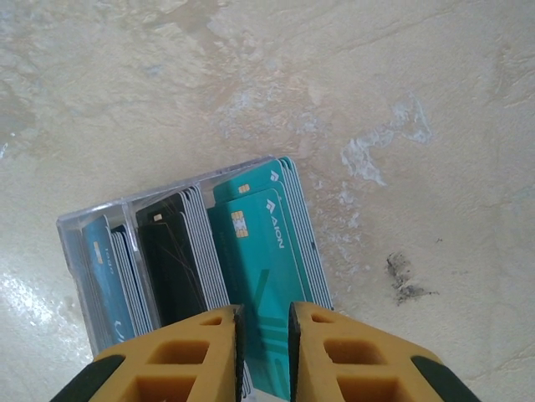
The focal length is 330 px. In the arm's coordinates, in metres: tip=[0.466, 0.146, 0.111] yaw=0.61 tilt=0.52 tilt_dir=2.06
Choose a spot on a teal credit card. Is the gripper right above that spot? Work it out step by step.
Teal credit card: at (252, 238)
Spot straight below the gripper: (262, 289)
Error right in the image ≈ -0.004 m
Error up in the image ≈ 0.020 m
Image right, in the arm's axes = (cos(yaw), sin(yaw)) = (cos(0.61), sin(0.61)) = (0.820, 0.573)
Image up, in the arm's axes = (-sin(yaw), cos(yaw)) = (-0.573, 0.820)
Move = error right × image right + error up × image up = -0.004 × (0.820, 0.573) + 0.020 × (-0.573, 0.820) = (-0.015, 0.014) m
Target = tip + move = (0.466, 0.146) + (-0.015, 0.014) = (0.451, 0.160) m
Length of the move = √((-0.015)² + 0.014²) = 0.021 m
Lined up (within 0.02 m)? 0.021 ≥ 0.02, so no
